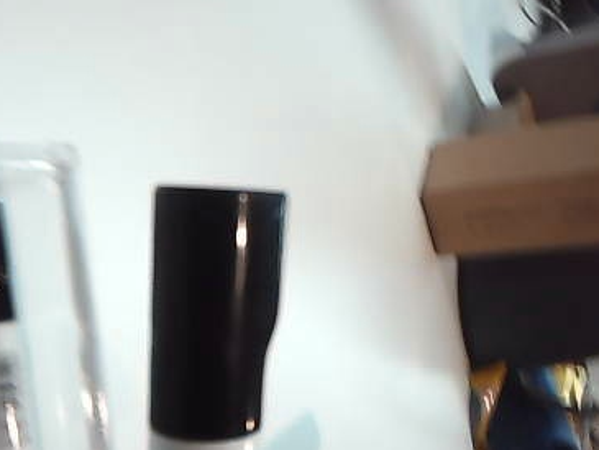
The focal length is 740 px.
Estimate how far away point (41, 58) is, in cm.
22.9
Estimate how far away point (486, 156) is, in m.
0.56
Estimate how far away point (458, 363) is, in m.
0.63
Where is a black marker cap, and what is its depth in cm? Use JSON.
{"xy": [196, 367], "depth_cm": 7.9}
